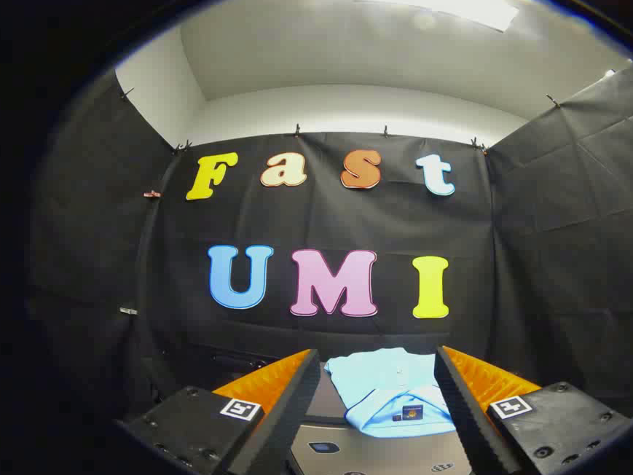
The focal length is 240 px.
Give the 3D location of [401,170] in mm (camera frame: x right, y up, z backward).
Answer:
(418, 407, -1130)

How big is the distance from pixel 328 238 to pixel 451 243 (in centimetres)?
56.0

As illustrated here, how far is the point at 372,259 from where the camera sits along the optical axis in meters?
0.980

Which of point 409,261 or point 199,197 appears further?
point 199,197

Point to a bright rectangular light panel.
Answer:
(439, 0)

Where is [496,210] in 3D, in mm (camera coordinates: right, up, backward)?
(854, 174, -913)

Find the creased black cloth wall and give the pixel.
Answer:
(592, 222)

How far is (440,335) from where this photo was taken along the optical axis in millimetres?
811

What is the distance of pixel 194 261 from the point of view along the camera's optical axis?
1.060 metres

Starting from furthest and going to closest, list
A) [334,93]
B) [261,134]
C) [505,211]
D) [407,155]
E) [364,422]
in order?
1. [334,93]
2. [261,134]
3. [407,155]
4. [505,211]
5. [364,422]

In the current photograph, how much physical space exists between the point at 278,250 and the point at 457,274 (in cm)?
79.6

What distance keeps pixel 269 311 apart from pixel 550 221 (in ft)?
4.024

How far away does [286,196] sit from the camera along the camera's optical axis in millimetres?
1143

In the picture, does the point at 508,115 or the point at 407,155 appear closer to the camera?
the point at 407,155

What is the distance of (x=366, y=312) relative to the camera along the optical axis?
89.9cm

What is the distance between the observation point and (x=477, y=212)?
3.158ft

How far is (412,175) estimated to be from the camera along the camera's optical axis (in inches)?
43.59

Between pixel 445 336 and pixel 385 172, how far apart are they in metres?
0.946

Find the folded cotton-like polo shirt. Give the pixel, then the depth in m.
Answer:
(388, 393), 0.298 m

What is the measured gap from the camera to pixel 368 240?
3.329ft
